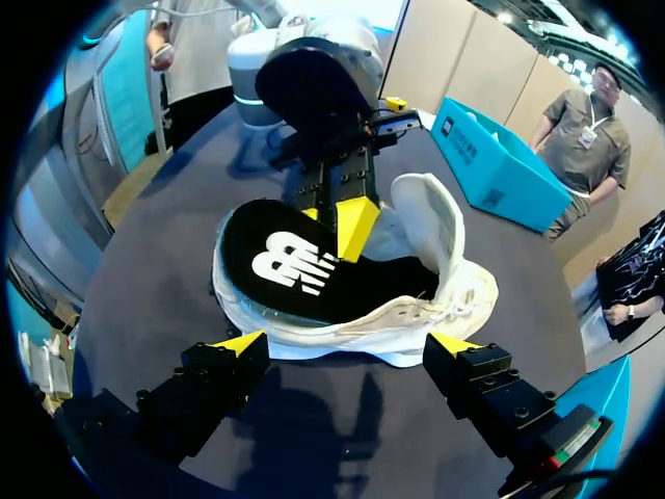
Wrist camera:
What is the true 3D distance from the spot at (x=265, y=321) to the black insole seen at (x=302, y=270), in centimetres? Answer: about 4.1 centimetres
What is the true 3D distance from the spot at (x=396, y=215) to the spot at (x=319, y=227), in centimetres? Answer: about 6.2 centimetres
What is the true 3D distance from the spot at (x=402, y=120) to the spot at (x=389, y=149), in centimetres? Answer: about 35.2 centimetres
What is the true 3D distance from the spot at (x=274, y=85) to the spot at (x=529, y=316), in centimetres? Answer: about 44.7 centimetres
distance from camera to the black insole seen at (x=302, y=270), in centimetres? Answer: about 11.6 centimetres
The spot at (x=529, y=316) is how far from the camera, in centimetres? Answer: about 26.4 centimetres
